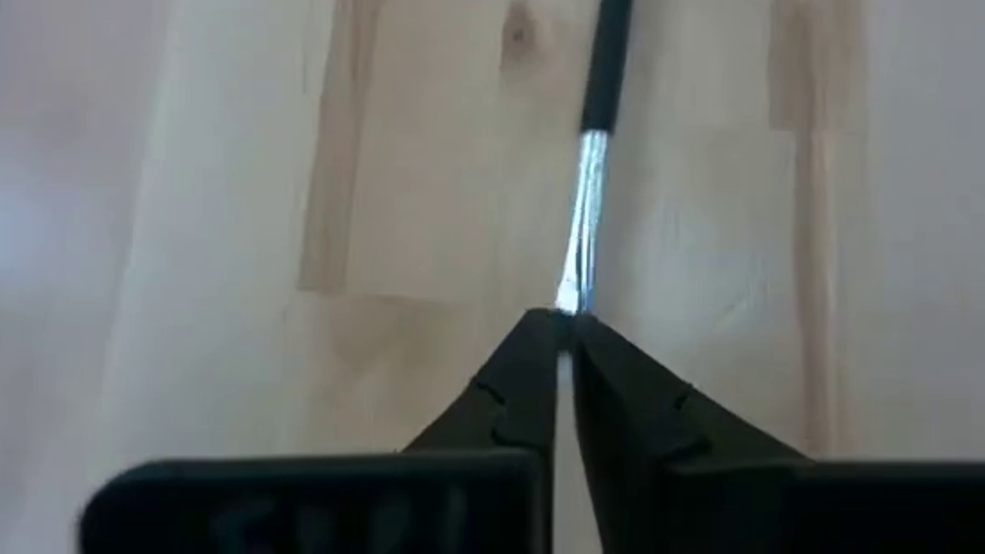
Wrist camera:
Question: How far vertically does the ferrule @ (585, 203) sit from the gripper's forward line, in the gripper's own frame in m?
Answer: 0.016 m up

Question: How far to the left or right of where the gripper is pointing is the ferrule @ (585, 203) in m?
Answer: 0.006 m to the right

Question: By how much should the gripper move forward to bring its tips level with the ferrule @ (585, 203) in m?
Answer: 0.034 m

